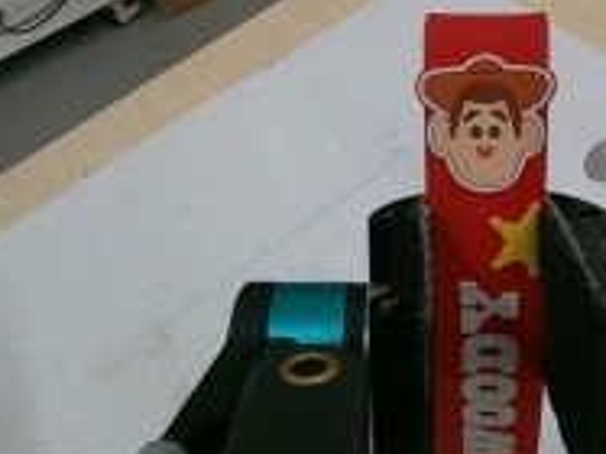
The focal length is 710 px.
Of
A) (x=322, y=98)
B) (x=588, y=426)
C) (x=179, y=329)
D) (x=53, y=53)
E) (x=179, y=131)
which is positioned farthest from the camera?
(x=53, y=53)

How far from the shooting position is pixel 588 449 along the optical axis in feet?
0.259

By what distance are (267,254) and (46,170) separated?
0.696ft

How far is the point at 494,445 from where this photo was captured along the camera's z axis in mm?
114

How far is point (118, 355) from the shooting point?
34.6 cm

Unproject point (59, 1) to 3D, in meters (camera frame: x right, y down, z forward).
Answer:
(-0.602, -0.569, 1.887)

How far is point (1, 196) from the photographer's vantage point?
0.491 meters

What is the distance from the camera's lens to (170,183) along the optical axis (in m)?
0.410

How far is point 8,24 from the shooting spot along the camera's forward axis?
191.2 centimetres

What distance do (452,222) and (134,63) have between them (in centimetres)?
175.0

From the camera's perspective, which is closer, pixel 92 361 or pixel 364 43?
pixel 92 361

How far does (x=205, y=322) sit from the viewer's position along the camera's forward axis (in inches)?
13.32

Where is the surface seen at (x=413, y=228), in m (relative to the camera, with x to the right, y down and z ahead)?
(0.015, 0.000, 0.093)

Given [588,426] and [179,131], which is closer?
[588,426]

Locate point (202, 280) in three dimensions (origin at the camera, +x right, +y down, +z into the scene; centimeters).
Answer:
(-4.7, 2.6, 35.5)

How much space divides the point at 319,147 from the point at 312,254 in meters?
0.072

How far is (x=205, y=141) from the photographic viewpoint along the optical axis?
0.422 metres

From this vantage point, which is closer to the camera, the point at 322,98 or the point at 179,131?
the point at 322,98

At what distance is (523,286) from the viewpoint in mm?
103

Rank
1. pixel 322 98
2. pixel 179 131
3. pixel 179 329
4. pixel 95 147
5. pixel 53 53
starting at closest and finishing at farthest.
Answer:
pixel 179 329, pixel 322 98, pixel 179 131, pixel 95 147, pixel 53 53

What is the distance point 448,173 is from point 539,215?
1.5 centimetres

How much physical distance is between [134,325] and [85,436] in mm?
55
